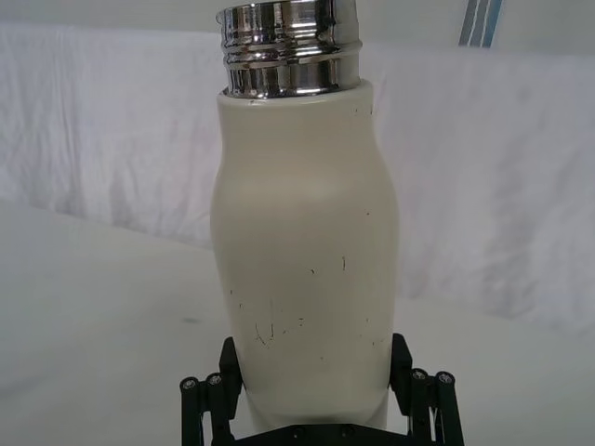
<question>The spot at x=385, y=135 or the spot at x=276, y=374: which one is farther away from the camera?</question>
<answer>the spot at x=385, y=135</answer>
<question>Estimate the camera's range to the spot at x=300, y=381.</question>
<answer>5.5 inches</answer>
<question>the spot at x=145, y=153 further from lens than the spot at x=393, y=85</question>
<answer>yes</answer>
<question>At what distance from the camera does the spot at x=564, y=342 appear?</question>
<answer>16.7 inches</answer>
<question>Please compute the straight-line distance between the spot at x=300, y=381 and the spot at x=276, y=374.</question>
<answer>0.4 inches</answer>
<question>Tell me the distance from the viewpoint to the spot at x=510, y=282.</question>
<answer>19.6 inches</answer>
